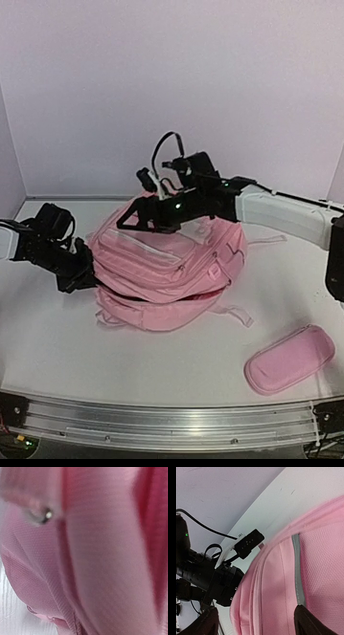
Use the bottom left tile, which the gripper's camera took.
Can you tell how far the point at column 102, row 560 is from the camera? Measured from the camera, the point at column 102, row 560 is 63 mm away.
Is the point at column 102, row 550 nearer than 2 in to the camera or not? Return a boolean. False
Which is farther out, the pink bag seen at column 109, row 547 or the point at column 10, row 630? Comparing how far the pink bag seen at column 109, row 547 and the point at column 10, row 630 are from the camera, the farther is the point at column 10, row 630.
